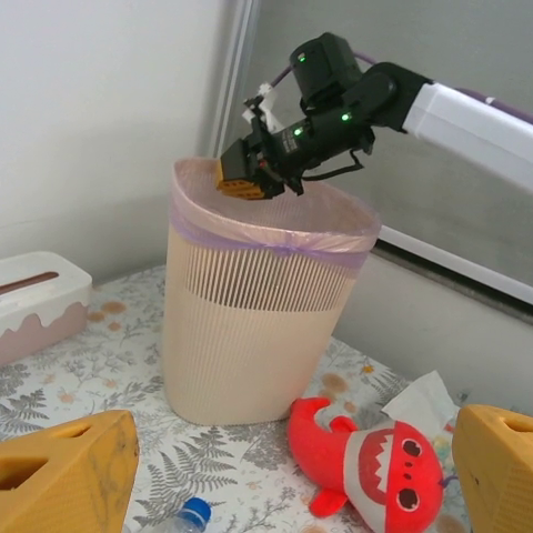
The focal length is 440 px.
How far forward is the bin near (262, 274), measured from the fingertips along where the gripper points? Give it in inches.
about 13.7 inches
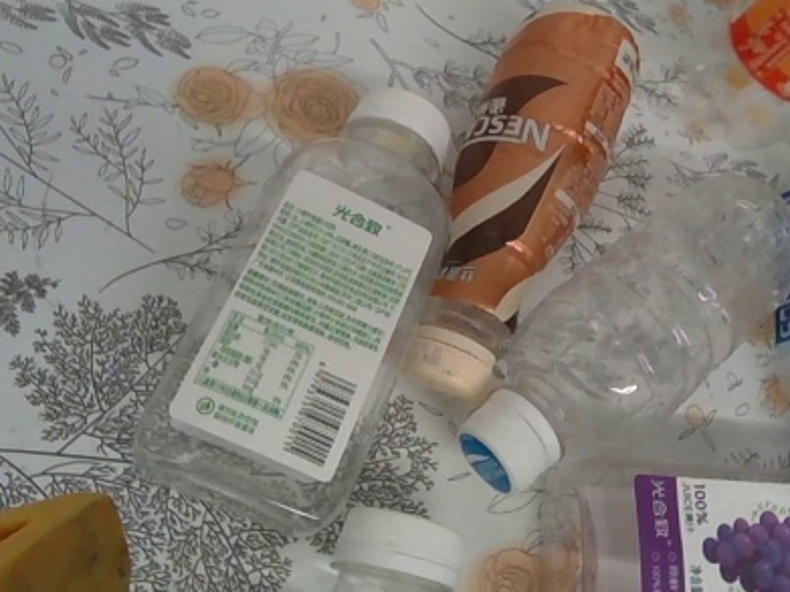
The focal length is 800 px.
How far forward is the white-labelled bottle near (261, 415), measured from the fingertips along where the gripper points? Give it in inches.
about 4.7 inches
